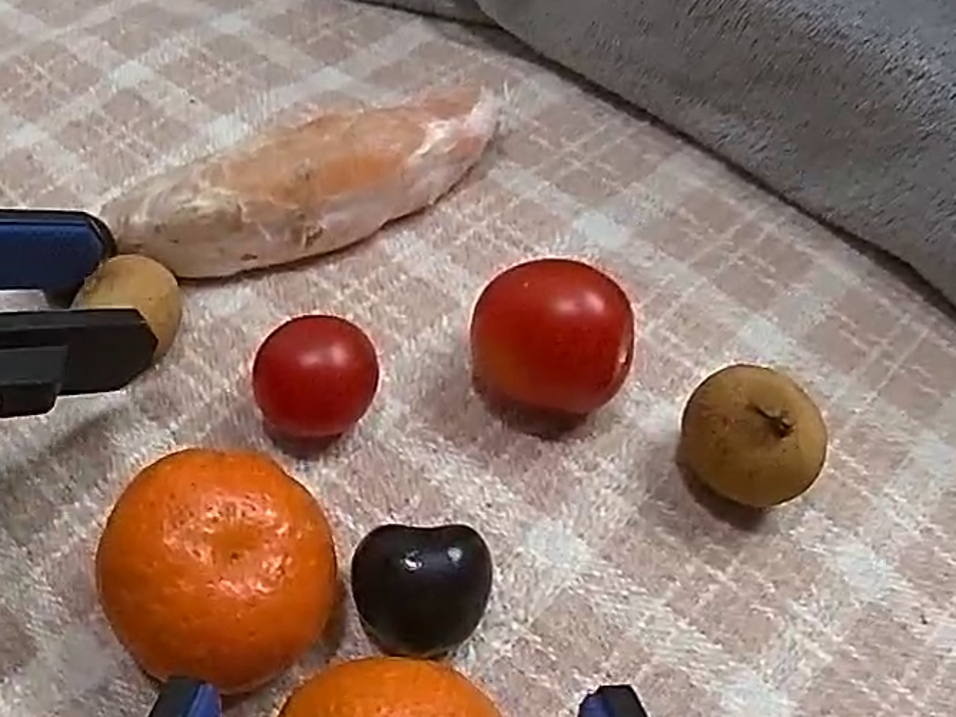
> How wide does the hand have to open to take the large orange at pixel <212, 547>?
approx. 3.9 cm
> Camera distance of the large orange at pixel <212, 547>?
approx. 13.5 cm
